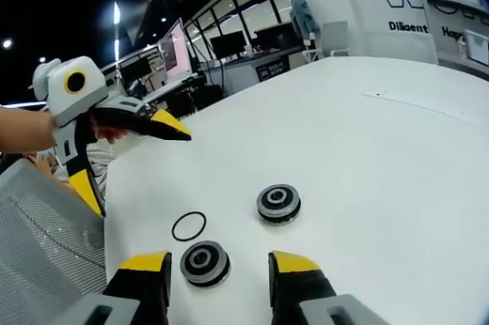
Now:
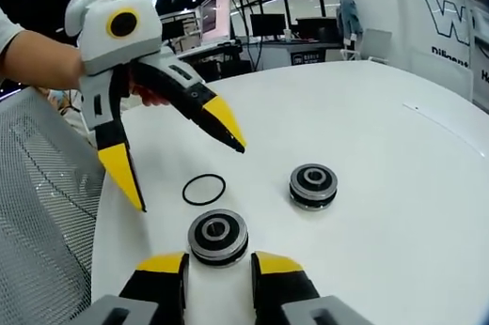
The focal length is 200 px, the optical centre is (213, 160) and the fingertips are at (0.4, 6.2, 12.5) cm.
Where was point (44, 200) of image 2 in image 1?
[53, 258]
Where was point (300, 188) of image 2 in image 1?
[265, 209]
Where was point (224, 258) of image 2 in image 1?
[210, 280]
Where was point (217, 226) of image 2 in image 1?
[201, 256]
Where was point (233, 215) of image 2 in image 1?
[213, 244]
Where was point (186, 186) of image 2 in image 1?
[174, 226]
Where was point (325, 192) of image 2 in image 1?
[289, 207]
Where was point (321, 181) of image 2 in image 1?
[283, 199]
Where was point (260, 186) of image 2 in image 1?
[234, 213]
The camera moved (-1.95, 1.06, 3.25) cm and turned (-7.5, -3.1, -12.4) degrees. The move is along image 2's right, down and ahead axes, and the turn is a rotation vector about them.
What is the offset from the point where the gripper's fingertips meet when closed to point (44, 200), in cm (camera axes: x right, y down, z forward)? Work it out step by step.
In image 1: (53, 258)
Lens distortion: too large to triangulate
Depth by eye ~ 18.9 cm
Right of the camera ~ -22.3 cm
Down from the camera ~ 5.2 cm
Offset = (right, down, depth) - fingertips = (-22.3, 5.2, 18.9) - (0.4, 6.2, 12.5) = (-22.7, -1.0, 6.4) cm
Between the fingers? no
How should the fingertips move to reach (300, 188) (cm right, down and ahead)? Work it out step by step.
In image 1: (265, 209)
Lens distortion: too large to triangulate
Depth by eye ~ 14.7 cm
Right of the camera ~ 6.9 cm
Down from the camera ~ 2.2 cm
Offset = (right, down, depth) - fingertips = (6.9, 2.2, 14.7) - (0.4, 6.2, 12.5) = (6.5, -4.0, 2.2) cm
Between the fingers? no
